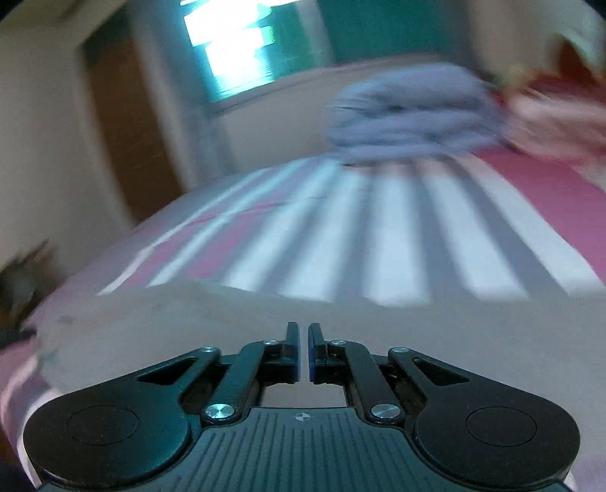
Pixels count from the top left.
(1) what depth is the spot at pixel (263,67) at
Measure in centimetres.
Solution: 154.3 cm.
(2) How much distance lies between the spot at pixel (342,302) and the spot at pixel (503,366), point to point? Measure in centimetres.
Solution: About 16.0 cm, straight-line.
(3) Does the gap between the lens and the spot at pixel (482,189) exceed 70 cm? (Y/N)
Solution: N
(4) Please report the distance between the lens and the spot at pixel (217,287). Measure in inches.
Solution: Its depth is about 14.1 in.
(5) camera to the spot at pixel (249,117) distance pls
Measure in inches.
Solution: Roughly 65.0 in from the viewpoint.
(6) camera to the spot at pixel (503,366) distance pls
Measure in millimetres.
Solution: It's about 154 mm away.
